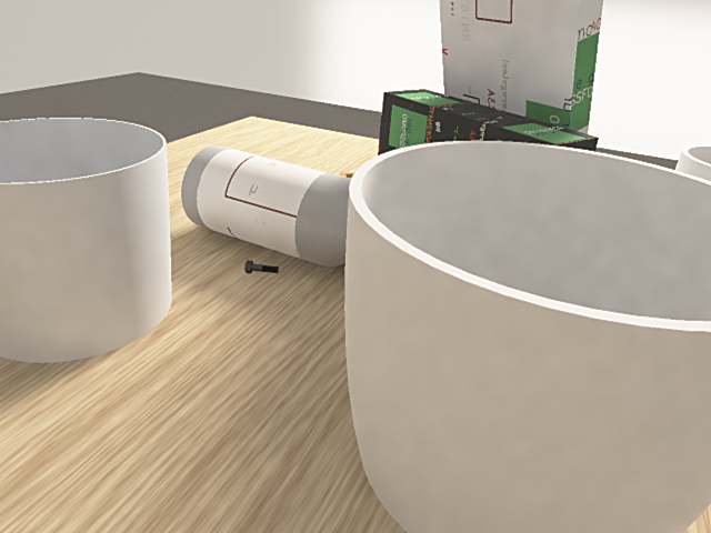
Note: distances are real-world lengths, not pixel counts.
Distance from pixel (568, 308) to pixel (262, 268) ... 26 cm
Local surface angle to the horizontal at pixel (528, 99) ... 75°
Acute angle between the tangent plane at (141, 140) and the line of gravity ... 2°
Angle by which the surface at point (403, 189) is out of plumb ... 1°
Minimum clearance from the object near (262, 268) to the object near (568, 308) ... 12 cm
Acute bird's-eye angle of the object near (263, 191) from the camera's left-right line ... 29°
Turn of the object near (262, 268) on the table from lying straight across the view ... 6°
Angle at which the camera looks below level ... 28°
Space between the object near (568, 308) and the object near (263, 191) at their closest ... 6 cm
